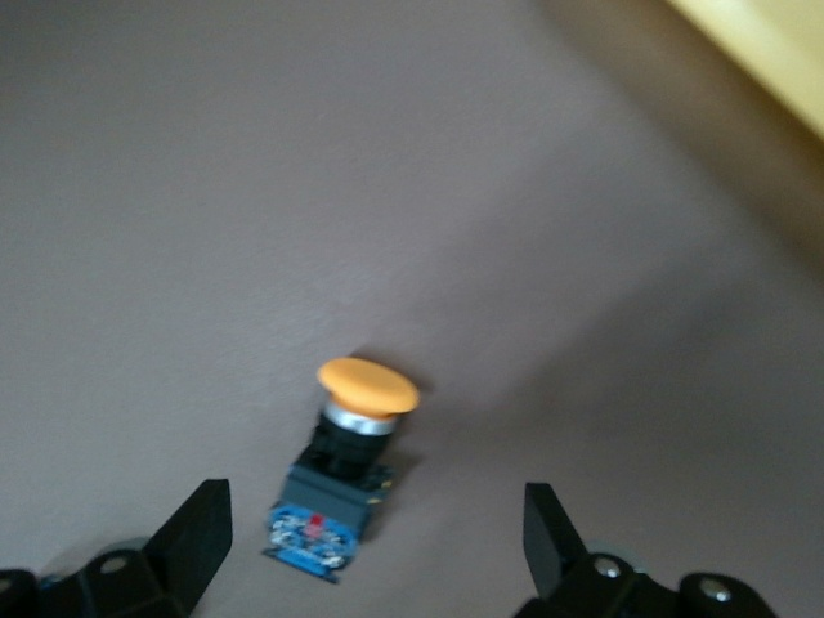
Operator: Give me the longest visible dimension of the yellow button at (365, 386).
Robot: 3.9 cm
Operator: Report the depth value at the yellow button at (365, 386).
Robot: 18.6 cm
